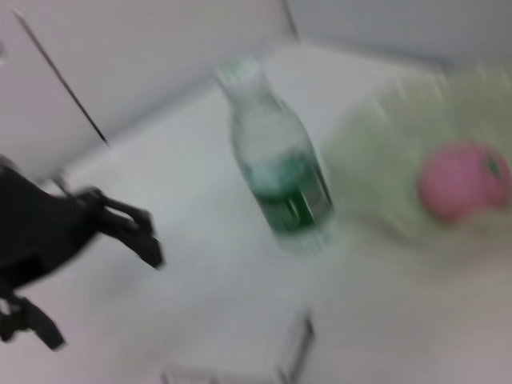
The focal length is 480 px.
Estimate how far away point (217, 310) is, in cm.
40.2
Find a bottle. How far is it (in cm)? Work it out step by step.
Location: (281, 160)
Edges: (232, 61), (309, 230)
Span in the image = √((309 − 232)² + (230 − 61)²) = 186 px
Physical span ≈ 14.6 cm
Distance from the camera = focal length × physical span / span in the image = 480 × 14.6 / 186 = 37.7 cm
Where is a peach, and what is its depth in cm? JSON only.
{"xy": [464, 180], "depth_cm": 34.4}
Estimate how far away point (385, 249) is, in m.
0.387
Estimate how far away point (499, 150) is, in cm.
42.4
